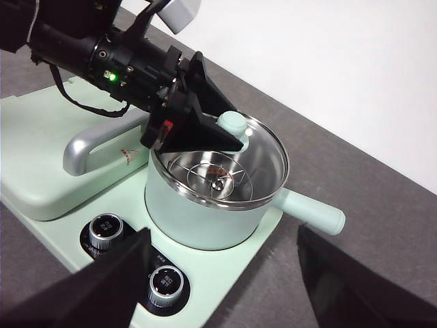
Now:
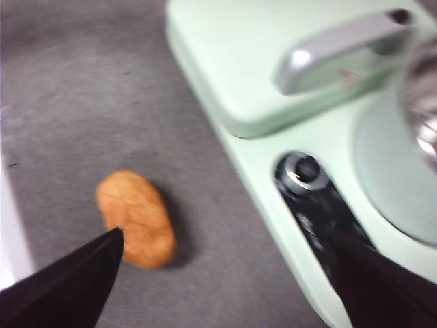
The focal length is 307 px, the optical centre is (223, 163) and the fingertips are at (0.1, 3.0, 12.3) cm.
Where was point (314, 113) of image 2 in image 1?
[112, 184]
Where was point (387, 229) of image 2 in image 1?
[180, 249]
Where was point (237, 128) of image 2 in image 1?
[38, 212]
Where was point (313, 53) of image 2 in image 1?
[86, 139]
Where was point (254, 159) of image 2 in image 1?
[60, 234]
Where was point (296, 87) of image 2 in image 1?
[84, 168]
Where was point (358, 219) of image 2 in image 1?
[159, 249]
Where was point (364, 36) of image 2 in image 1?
[124, 123]
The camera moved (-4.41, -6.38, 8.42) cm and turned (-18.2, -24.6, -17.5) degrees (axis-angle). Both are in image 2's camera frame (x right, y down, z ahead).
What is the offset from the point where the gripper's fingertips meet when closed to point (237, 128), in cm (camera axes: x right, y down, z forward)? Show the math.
Match in image 1: (38, 212)
Lens distortion: small
With the camera's turn undone = (38, 212) rotated by (18.2, 24.6, 17.5) degrees = (194, 81)
Shift in y = 81 - 128 = -47 px
Pixels from centre = 81 - 163 = -82 px
Depth = (focal length * move down - pixels from centre * move ahead) / shift = (307 * (-6.38) - (-82) * 8.42) / (-47) = (-1958.66 - (-690.44)) / (-47) = -1268.22 / (-47) = 27.0 cm
Right of the camera = (x - centre x) * depth / focal length = (237 - 223) * 27.0 / 307 = 1.2 cm
Down from the camera = (y - centre y) * depth / focal length = (128 - 163) * 27.0 / 307 = -3.1 cm
Offset = (right, down, depth) - fingertips = (1.2, -3.1, 27.0) - (0.1, 3.0, 12.3) = (1.1, -6.1, 14.7) cm
Between the fingers? no
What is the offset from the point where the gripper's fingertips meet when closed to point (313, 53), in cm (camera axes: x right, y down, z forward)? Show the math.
Match in image 1: (86, 139)
Lens distortion: small
With the camera's turn undone = (86, 139) rotated by (18.2, 24.6, 17.5) degrees = (248, 20)
Shift in x = 248 - 313 = -65 px
Pixels from centre = 248 - 223 = 25 px
Depth = (focal length * move right - pixels from centre * move ahead) / shift = (307 * (-4.41) - 25 * 8.42) / (-65) = (-1353.87 - 210.5) / (-65) = -1564.37 / (-65) = 24.1 cm
Right of the camera = (x - centre x) * depth / focal length = (313 - 223) * 24.1 / 307 = 7.1 cm
Down from the camera = (y - centre y) * depth / focal length = (53 - 163) * 24.1 / 307 = -8.6 cm
Offset = (right, down, depth) - fingertips = (7.1, -8.6, 24.1) - (0.1, 3.0, 12.3) = (7.0, -11.6, 11.8) cm
Between the fingers? no
